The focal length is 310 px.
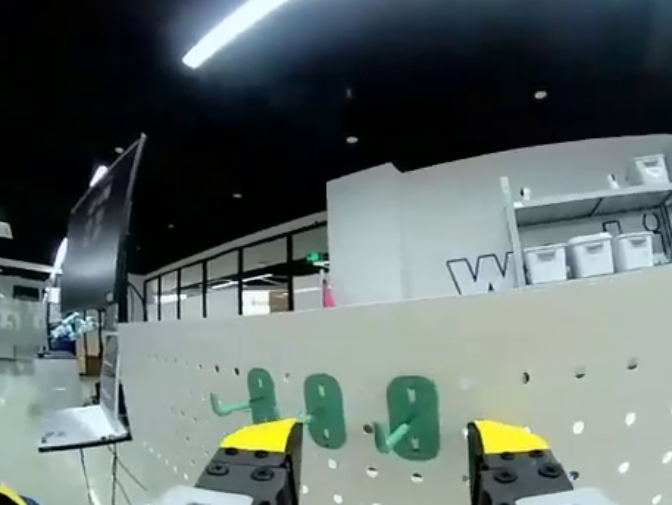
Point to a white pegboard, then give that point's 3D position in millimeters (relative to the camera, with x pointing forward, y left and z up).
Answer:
(597, 402), at (85, -108, -62)

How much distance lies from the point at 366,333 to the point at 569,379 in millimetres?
99

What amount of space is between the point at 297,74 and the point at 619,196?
2.413 m

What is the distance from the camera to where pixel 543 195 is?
2.205 m

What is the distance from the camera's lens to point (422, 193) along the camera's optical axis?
9.265ft

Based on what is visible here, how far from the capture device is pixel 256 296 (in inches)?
171.77

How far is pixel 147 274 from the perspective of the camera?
229.37 inches

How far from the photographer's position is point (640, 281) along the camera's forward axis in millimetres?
83

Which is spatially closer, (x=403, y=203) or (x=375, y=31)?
(x=375, y=31)

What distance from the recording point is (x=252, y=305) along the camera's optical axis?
4380 millimetres

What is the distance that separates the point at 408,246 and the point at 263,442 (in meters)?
2.797

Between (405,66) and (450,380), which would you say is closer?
(450,380)

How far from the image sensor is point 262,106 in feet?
7.300

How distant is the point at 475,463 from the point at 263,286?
439.8 cm

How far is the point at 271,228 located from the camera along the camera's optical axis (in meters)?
4.339

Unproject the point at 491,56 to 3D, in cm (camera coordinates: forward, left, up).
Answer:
(160.0, -97.9, 135.6)

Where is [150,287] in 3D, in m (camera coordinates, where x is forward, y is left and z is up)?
(5.770, 3.985, -0.653)

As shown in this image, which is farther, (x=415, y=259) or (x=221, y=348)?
(x=415, y=259)
